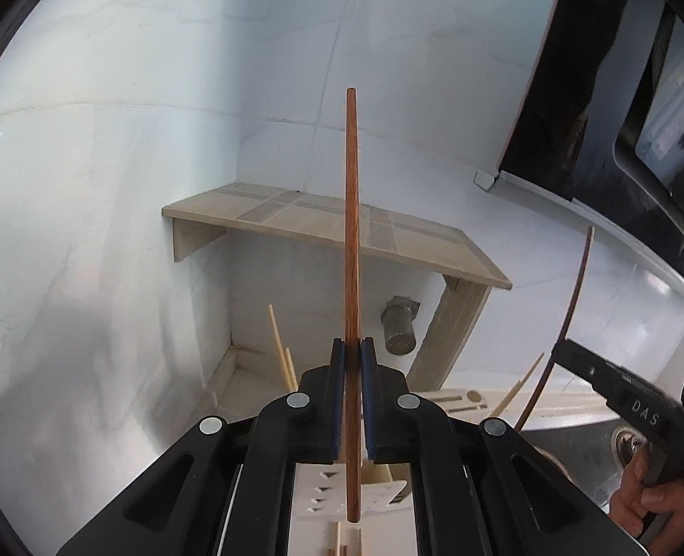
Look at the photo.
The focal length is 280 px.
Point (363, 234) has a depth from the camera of 21.4 cm.
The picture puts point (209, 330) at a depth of 34.2 cm.
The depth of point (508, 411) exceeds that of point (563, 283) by 10.3 cm.
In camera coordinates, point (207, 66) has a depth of 17.5 cm.
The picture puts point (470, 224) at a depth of 31.6 cm.
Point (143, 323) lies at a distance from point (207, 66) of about 23.4 cm.
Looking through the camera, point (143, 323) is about 19.4 cm away.
